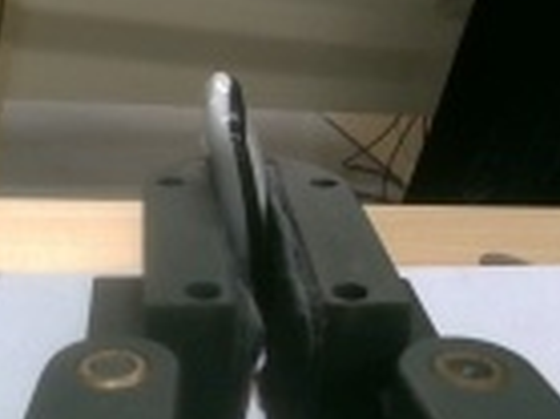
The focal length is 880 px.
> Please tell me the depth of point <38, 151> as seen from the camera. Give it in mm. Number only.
1704
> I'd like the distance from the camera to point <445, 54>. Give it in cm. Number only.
189.4
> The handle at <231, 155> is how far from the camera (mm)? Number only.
104
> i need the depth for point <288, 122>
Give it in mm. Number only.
2171
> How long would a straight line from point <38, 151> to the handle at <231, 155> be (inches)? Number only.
65.9
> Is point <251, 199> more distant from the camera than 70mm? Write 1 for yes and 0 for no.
1
